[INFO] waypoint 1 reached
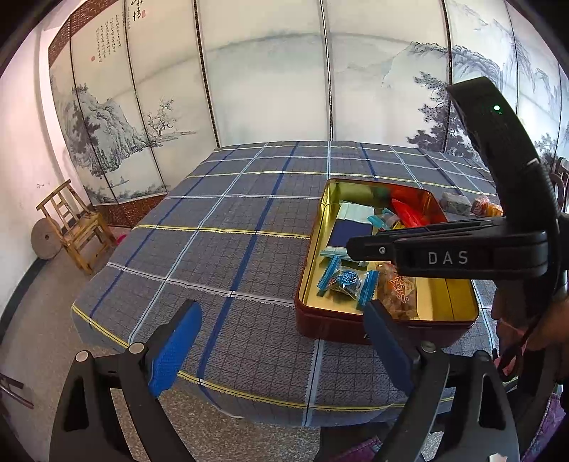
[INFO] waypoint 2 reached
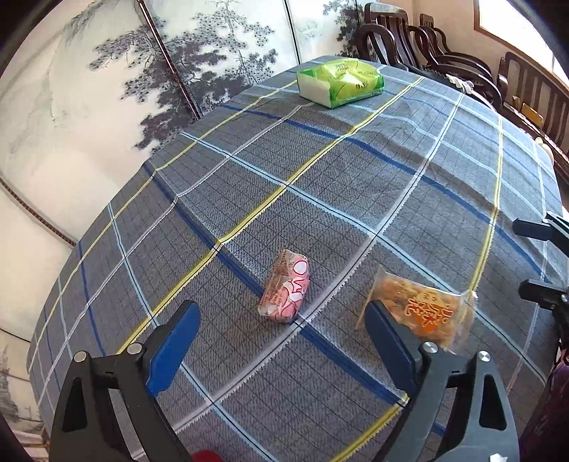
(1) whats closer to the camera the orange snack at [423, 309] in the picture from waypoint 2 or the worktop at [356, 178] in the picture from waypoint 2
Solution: The orange snack, by the look of it.
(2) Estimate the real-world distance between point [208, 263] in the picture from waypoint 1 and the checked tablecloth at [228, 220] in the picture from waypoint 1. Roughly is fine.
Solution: Around 10 centimetres, point to point.
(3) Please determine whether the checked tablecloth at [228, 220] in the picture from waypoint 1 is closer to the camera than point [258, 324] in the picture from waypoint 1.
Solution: No.
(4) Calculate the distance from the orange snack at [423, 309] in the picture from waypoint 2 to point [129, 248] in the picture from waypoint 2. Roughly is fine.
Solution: About 34 centimetres apart.
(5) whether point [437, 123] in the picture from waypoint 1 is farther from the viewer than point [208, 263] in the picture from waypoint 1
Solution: Yes.
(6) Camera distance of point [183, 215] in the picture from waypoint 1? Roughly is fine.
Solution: That's 39 centimetres.
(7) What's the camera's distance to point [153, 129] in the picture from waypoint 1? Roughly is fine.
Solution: Point [153, 129] in the picture from waypoint 1 sits about 92 centimetres away.
